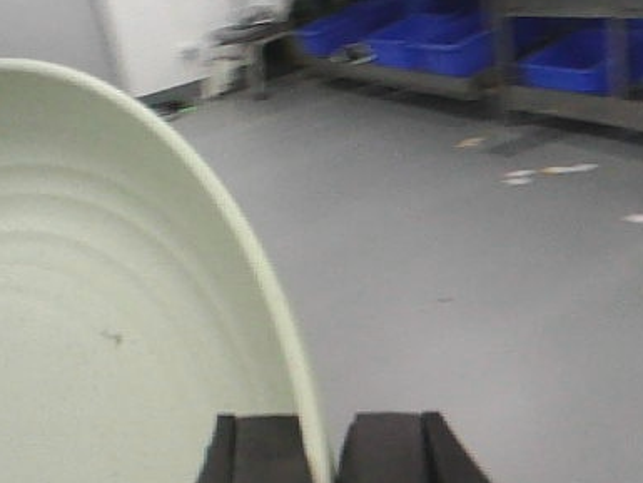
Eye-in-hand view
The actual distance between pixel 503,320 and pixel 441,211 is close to 2.6 ft.
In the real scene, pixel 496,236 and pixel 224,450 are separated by 8.1 ft, point to point.
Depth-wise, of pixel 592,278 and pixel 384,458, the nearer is pixel 384,458.
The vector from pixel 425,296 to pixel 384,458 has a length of 7.0 ft.
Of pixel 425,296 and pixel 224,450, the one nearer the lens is pixel 224,450.
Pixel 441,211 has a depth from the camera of 9.1 ft.
